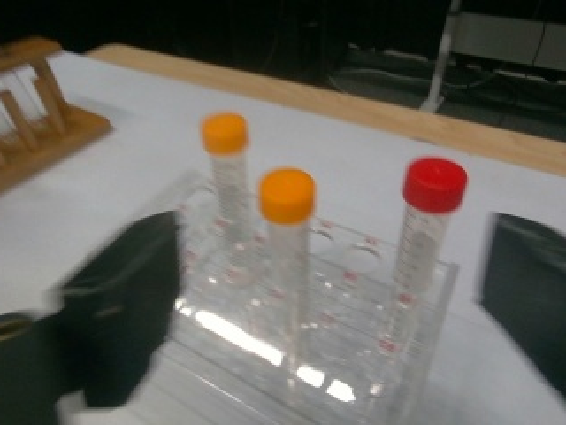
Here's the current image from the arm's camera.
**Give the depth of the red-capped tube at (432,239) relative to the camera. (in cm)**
About 14.1 centimetres.

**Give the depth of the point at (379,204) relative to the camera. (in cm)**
About 30.6 centimetres.

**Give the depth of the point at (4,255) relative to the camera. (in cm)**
About 28.2 centimetres.

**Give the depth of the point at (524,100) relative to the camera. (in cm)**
About 169.9 centimetres.

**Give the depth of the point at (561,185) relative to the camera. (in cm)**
About 31.4 centimetres.

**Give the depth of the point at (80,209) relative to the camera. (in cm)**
About 31.6 centimetres.

